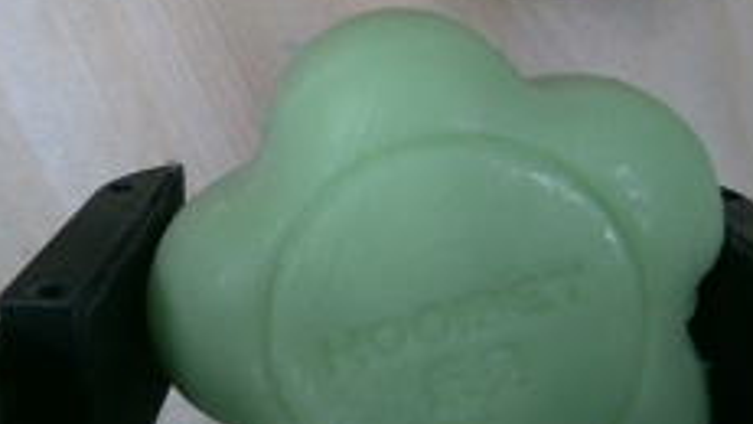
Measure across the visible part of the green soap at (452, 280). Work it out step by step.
Actual size ~ 5.7 cm
Edges: (154, 280), (699, 280)
Size in the image = 699 - 154 = 545 px
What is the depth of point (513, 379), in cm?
6.9
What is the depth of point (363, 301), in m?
0.07
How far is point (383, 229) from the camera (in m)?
0.07
